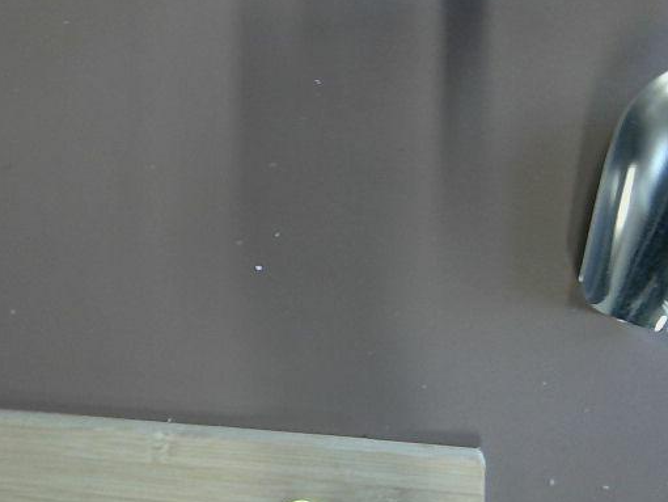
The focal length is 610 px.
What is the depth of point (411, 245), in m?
0.356
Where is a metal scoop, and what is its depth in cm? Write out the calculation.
Position in the image: (658, 256)
Edges: (655, 80), (655, 329)
Size in pixels = 329 - 80 = 249 px
True size ≈ 13.0 cm
Depth = focal length * true size / size in pixels = 610 * 13.0 / 249 = 31.8 cm
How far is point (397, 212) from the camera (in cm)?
35.8
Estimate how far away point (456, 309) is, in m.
0.352
